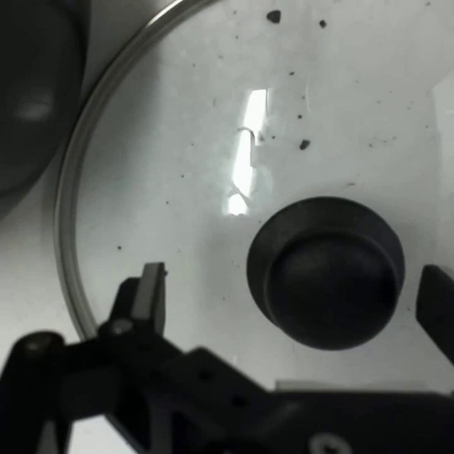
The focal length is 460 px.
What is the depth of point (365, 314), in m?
0.168
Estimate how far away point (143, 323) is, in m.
0.119
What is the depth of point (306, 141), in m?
0.200
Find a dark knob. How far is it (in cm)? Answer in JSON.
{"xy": [326, 253], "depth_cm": 16.7}
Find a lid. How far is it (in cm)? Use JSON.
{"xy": [326, 144], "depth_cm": 19.9}
